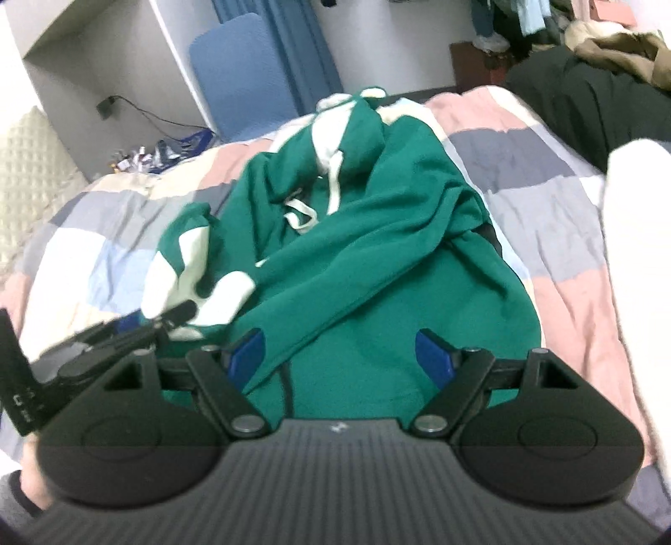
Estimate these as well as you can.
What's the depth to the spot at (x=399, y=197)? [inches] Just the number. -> 13.6
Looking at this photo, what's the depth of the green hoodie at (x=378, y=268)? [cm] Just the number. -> 30.8
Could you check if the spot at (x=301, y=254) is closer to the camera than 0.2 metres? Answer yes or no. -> No
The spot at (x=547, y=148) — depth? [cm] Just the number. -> 42.7
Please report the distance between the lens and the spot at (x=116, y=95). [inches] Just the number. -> 43.5
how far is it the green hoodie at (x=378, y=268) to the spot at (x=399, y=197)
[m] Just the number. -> 0.093
